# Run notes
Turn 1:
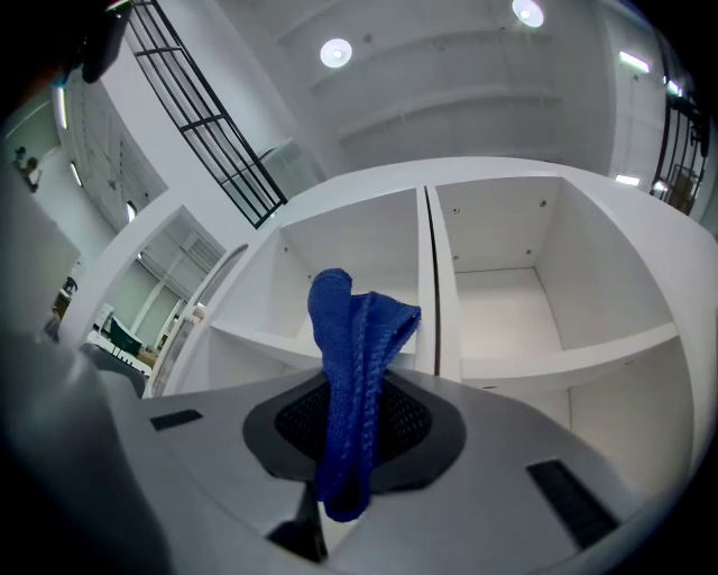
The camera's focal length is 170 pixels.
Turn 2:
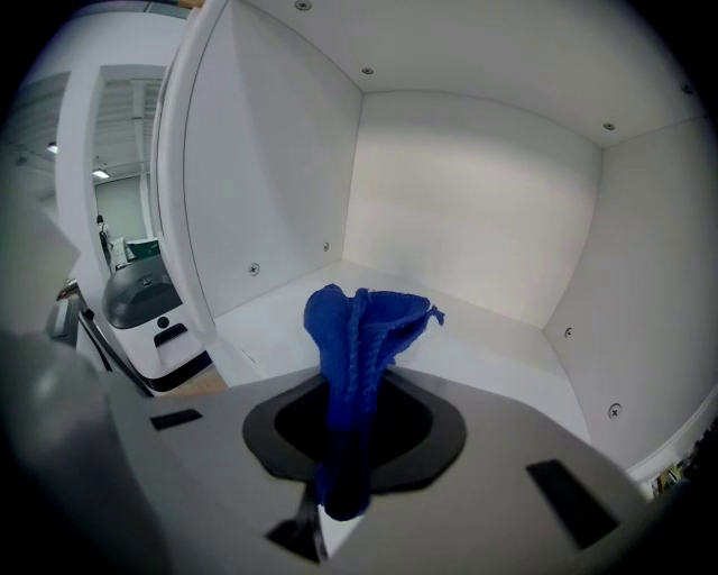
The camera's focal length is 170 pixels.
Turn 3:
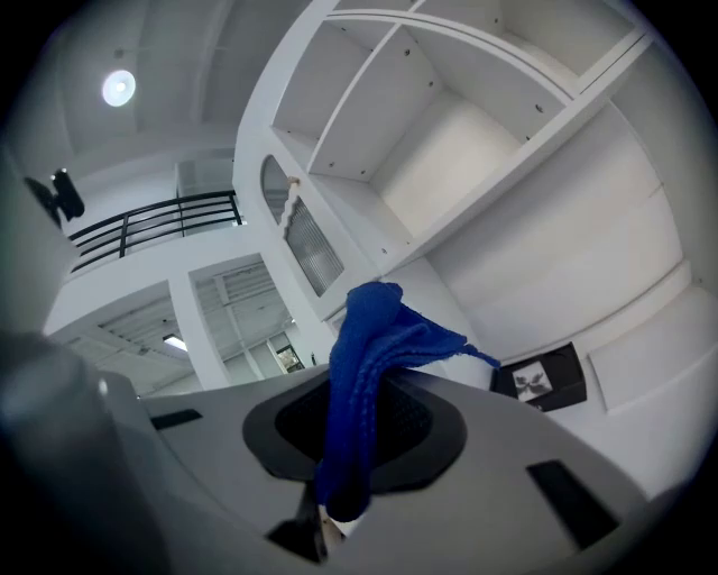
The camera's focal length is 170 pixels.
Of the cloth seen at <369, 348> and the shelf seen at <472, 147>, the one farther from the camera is the shelf.
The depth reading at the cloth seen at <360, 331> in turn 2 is ten centimetres.
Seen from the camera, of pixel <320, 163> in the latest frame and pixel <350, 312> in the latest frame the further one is pixel <320, 163> in the latest frame.
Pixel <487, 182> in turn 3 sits nineteen centimetres from the camera.
